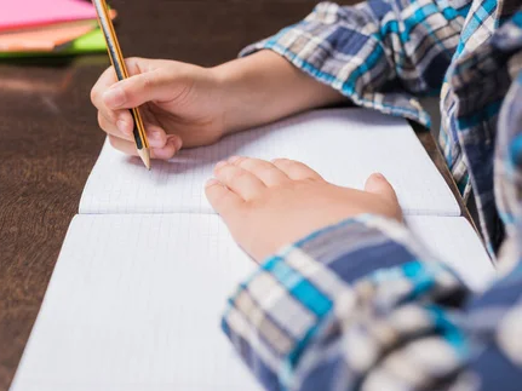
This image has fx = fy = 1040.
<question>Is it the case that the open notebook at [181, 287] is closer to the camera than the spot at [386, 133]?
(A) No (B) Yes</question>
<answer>(B)</answer>
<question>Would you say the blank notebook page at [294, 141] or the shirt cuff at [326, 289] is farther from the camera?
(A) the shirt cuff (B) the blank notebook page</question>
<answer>(B)</answer>
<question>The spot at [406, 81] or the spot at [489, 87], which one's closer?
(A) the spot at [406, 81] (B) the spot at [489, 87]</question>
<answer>(B)</answer>
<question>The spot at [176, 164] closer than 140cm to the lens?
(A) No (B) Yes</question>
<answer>(B)</answer>
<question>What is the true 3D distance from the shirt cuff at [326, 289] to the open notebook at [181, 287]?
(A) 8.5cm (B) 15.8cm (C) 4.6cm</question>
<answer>(A)</answer>
